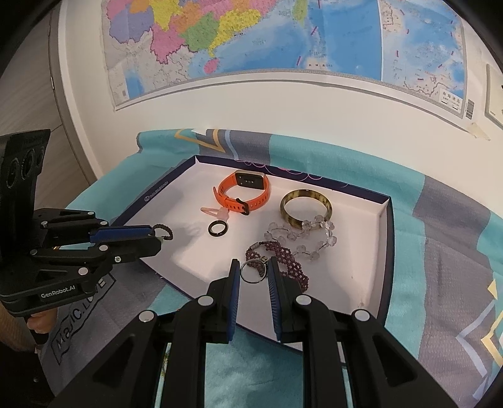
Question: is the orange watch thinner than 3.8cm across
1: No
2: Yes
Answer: 1

